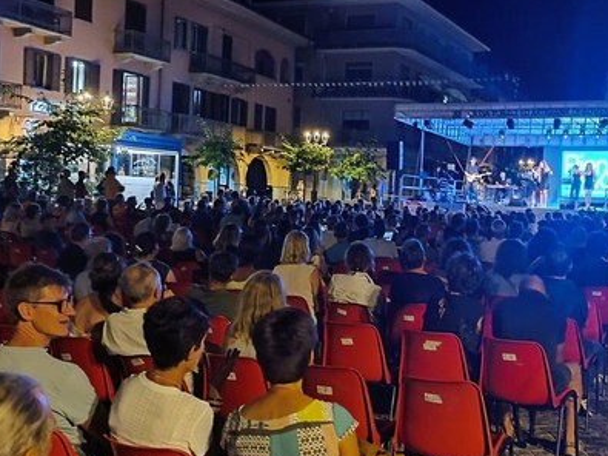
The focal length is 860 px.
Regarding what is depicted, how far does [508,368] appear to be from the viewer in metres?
4.94

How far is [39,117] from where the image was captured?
2710 centimetres

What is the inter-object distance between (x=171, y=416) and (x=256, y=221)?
7.64 meters

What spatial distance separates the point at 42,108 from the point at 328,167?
1448 cm

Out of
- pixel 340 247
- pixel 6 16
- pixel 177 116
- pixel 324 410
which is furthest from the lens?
pixel 177 116

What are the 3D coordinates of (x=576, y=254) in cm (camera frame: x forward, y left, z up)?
(817, -261, -26)

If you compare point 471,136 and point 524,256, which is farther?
point 471,136

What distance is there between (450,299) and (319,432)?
9.61ft

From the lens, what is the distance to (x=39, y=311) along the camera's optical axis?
12.3 feet

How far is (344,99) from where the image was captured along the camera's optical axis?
144 ft

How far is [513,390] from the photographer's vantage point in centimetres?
496

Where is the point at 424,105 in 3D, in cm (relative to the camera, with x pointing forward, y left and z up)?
(2464, -345, 351)

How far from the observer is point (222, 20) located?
3776 centimetres

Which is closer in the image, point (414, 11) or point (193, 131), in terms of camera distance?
point (193, 131)

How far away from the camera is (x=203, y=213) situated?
12.9 metres

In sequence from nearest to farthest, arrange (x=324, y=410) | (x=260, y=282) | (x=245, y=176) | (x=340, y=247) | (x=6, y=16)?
(x=324, y=410) → (x=260, y=282) → (x=340, y=247) → (x=6, y=16) → (x=245, y=176)

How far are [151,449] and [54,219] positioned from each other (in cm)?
884

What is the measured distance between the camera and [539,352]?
4808 mm

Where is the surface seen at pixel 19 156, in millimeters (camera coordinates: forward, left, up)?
(20691, 6757, 1700)

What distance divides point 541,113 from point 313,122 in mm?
23007

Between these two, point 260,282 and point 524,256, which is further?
point 524,256

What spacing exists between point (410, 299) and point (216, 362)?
2233 mm

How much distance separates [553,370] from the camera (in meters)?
5.18
